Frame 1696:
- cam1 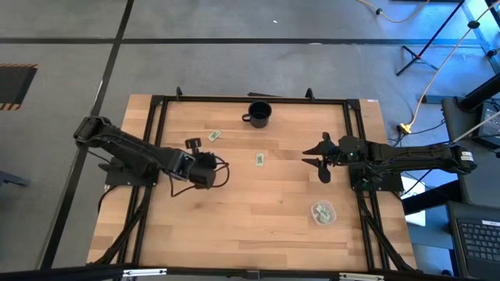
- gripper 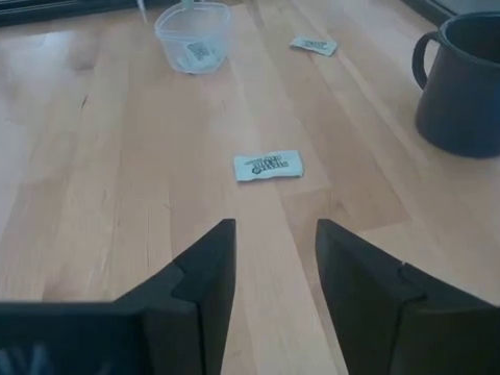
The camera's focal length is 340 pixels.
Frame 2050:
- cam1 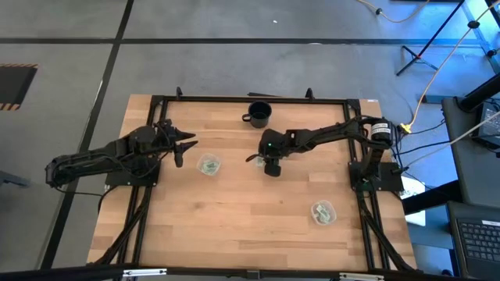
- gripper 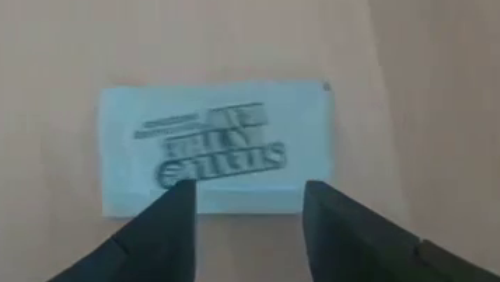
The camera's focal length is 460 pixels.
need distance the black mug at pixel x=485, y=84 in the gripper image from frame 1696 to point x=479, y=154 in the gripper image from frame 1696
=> about 7.1 centimetres
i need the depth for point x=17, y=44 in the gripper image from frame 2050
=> about 11.7 centimetres
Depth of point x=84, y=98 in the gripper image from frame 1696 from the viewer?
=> about 40.7 centimetres
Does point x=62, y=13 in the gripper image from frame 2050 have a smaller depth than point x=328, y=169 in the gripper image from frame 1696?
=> yes
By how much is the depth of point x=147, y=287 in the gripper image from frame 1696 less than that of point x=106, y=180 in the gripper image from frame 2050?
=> 5.1 centimetres
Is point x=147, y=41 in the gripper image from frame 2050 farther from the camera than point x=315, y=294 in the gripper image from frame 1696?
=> no
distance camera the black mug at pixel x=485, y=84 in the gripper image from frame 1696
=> about 25.6 centimetres
